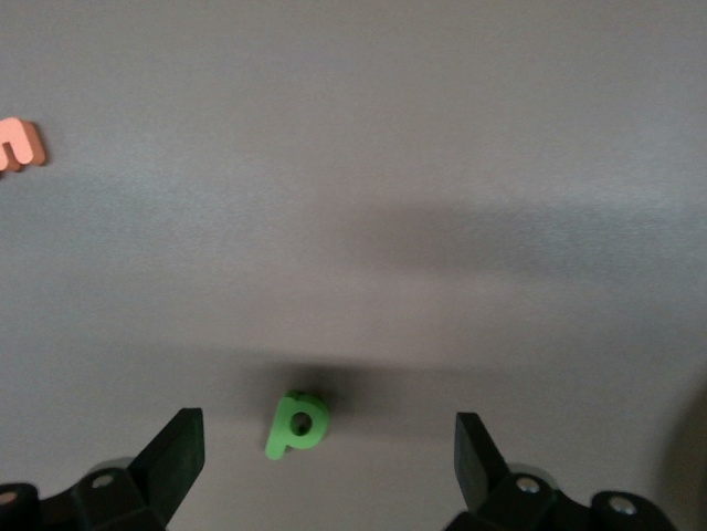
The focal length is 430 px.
<question>Should the TCP slide left or right to align with the small green foam letter?</question>
<answer>Looks like left.</answer>
<question>Depth to the small green foam letter, please. Report lengths in inches.</question>
<answer>Roughly 8.1 inches.</answer>
